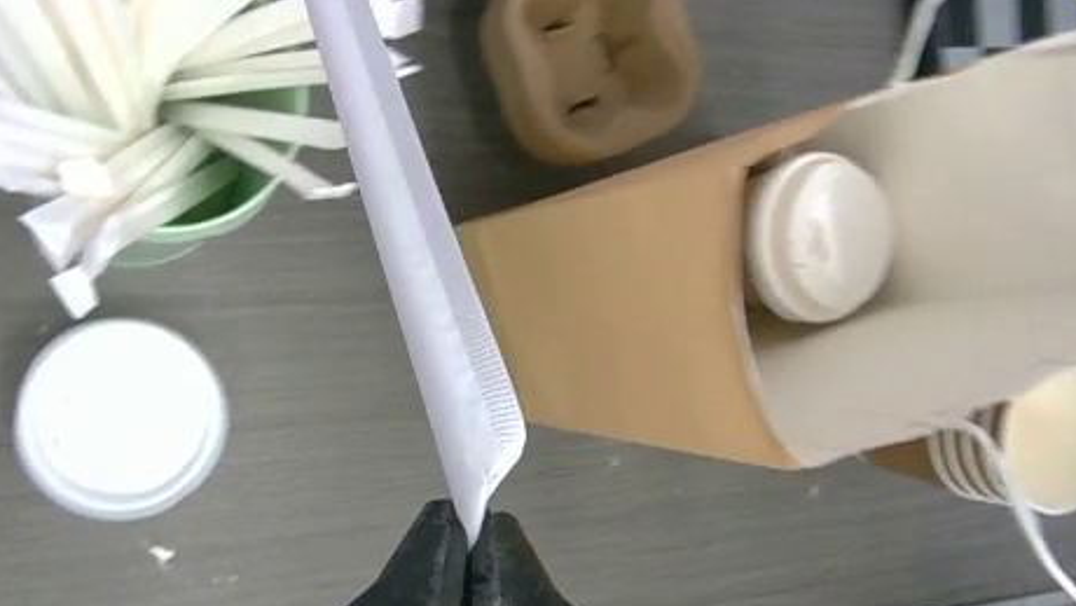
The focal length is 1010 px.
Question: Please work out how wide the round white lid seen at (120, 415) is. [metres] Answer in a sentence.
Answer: The width of the round white lid seen at (120, 415) is 0.092m.

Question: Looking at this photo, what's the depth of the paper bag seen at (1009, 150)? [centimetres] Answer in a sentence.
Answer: Measured from the camera, the paper bag seen at (1009, 150) is 46.2cm away.

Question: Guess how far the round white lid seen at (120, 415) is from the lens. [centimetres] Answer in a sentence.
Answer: Looking through the camera, the round white lid seen at (120, 415) is about 46.4cm away.

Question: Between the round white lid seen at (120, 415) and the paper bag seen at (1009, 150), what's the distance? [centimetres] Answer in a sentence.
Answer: The actual distance between the round white lid seen at (120, 415) and the paper bag seen at (1009, 150) is close to 42.6cm.

